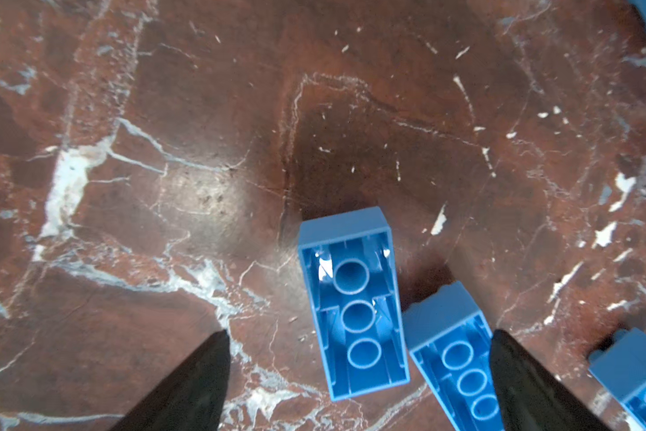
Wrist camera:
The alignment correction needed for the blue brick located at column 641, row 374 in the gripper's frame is 13cm to the right and 5cm down.
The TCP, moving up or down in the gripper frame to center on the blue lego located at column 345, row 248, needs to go 2cm up.
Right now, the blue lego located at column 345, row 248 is 3cm from the gripper tips.
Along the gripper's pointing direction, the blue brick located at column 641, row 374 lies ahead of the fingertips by 2cm.
